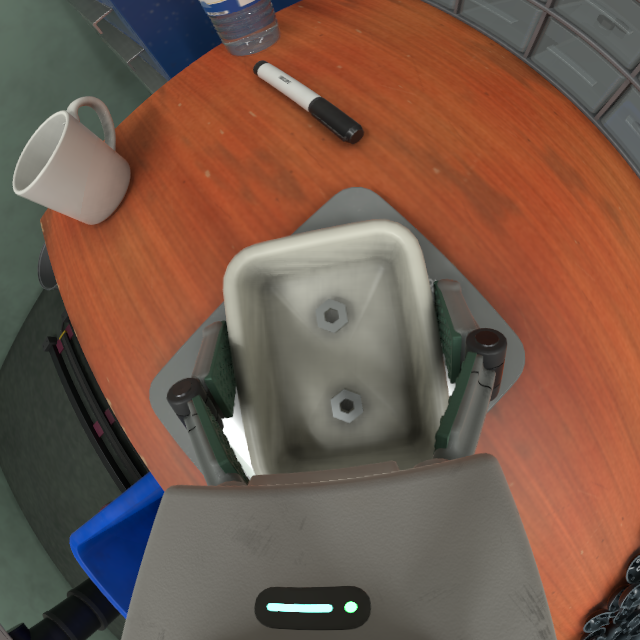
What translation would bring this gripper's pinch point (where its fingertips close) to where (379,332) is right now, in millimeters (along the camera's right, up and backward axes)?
(28, -4, -16)

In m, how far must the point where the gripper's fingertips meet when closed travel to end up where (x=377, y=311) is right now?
0.033

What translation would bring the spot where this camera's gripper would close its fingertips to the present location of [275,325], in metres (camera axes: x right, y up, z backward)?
(-0.032, 0.000, -0.025)

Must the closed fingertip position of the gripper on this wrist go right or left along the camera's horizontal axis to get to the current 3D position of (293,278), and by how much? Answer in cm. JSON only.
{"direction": "left", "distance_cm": 2.1}

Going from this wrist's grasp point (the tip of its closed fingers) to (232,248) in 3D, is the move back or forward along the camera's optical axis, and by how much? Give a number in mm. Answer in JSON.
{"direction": "forward", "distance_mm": 65}

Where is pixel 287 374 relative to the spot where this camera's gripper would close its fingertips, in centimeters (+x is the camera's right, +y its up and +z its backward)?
(-2.4, -2.8, -2.1)

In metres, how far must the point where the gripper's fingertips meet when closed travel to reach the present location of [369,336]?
0.029

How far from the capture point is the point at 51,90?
0.557 m

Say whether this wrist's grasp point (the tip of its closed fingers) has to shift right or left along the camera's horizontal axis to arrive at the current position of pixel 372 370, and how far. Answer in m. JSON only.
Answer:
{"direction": "right", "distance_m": 0.024}

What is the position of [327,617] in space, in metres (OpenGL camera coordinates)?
(0.001, -0.046, -0.033)

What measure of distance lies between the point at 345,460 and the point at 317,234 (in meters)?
0.118

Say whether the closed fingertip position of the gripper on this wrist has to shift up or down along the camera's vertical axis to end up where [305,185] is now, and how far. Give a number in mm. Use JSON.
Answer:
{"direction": "up", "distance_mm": 103}

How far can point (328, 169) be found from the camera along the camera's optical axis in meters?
0.218

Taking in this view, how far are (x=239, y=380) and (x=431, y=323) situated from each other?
9.4cm

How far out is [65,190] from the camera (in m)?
0.181

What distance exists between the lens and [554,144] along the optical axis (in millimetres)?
194

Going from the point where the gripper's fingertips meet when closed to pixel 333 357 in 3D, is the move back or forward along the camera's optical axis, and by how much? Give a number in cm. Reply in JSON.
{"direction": "forward", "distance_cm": 1.9}

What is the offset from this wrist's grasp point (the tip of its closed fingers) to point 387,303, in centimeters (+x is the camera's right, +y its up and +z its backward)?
(3.2, 1.2, -1.7)

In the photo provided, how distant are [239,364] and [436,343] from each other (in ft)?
0.303

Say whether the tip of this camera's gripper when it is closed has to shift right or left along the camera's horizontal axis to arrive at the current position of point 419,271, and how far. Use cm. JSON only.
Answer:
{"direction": "right", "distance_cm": 4.0}
